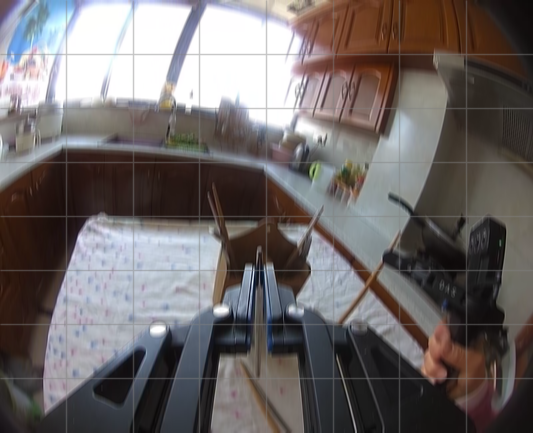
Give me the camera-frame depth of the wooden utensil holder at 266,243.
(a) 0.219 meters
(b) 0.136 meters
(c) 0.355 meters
(c) 0.355 meters
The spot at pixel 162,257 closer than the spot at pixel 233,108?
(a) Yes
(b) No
(a) Yes
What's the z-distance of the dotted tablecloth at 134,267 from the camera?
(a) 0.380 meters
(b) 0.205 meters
(a) 0.380 meters
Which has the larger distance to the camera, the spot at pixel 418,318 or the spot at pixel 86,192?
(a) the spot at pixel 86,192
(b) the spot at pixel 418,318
(a) the spot at pixel 86,192
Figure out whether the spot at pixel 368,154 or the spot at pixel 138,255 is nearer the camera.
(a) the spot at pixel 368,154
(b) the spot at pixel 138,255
(b) the spot at pixel 138,255
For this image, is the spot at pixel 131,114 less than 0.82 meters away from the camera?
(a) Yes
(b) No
(b) No
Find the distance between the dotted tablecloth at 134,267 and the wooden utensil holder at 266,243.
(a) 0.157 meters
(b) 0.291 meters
(b) 0.291 meters
